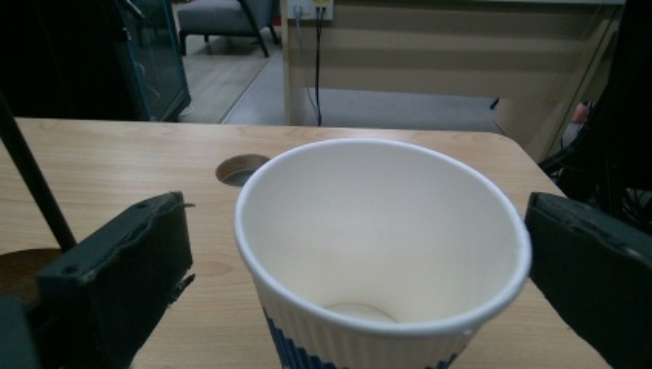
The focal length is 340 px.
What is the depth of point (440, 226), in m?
0.122
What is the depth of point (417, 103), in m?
2.191
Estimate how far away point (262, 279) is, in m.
0.073
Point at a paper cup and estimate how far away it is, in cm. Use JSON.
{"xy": [383, 254], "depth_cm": 14.3}
